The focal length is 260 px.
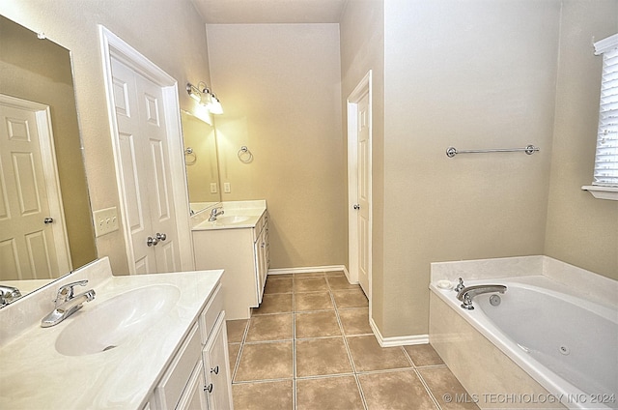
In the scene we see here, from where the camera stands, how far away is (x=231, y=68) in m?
3.07

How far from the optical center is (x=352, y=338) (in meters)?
2.08

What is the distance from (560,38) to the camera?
5.76 feet

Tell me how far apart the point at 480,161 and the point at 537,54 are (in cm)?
80

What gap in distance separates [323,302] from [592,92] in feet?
8.43

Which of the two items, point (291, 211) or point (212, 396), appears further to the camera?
point (291, 211)

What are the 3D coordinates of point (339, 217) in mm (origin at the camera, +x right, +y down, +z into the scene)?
(398, 158, 3385)

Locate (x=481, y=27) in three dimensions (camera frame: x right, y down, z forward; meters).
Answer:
(1.14, -1.17, 1.71)

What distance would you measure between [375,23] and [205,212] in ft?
7.25

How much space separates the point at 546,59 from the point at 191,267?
3141 mm

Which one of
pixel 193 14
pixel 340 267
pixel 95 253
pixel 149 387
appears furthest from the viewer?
pixel 340 267

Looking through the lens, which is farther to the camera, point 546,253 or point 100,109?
point 546,253

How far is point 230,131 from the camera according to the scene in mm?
3146

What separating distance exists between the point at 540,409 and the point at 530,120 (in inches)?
68.0

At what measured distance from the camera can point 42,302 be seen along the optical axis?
3.02ft

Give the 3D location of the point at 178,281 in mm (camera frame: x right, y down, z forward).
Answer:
(-597, 350, 1181)

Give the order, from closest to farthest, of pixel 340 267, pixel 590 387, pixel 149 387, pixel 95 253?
pixel 149 387
pixel 95 253
pixel 590 387
pixel 340 267

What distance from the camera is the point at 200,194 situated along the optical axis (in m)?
2.56

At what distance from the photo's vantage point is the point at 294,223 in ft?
11.0

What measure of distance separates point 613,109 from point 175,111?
288 cm

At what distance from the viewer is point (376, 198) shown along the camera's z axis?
196cm

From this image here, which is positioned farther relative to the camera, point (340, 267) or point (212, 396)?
point (340, 267)

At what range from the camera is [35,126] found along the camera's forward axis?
0.93 m
